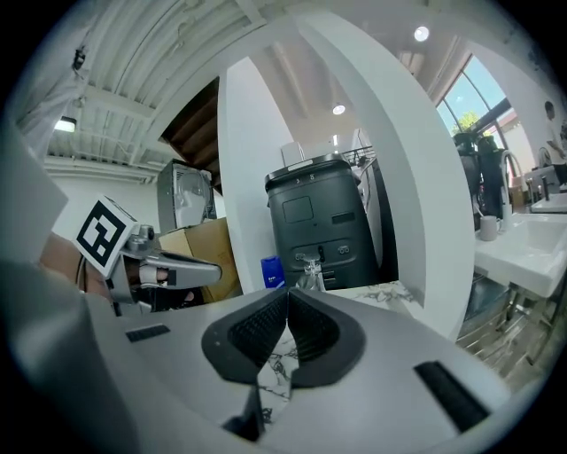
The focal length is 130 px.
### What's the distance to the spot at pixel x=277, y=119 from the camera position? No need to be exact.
83 inches

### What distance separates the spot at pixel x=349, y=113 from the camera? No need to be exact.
157 inches

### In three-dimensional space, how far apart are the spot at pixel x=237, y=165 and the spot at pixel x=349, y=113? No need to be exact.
223 inches

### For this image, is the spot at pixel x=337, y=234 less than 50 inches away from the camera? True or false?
true

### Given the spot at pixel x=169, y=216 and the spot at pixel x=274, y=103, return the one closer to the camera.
the spot at pixel x=169, y=216

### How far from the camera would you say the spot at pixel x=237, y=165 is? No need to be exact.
33 inches

